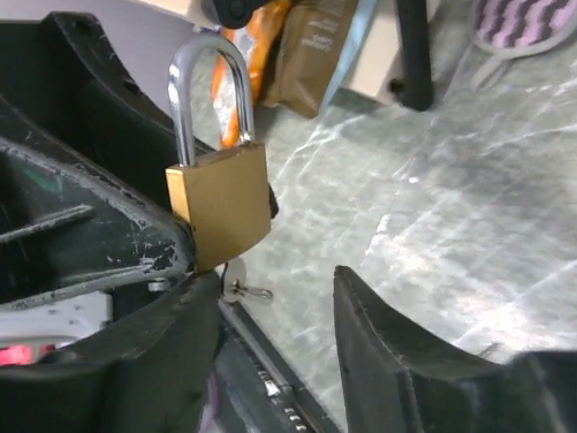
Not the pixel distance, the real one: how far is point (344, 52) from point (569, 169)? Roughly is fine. ~0.23 m
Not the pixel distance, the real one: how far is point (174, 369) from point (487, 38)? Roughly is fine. ~0.37 m
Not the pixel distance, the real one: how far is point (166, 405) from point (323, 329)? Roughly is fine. ~0.41 m
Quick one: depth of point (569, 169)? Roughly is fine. ~0.32 m
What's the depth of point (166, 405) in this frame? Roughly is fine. ~0.10 m
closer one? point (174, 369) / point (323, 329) point (174, 369)
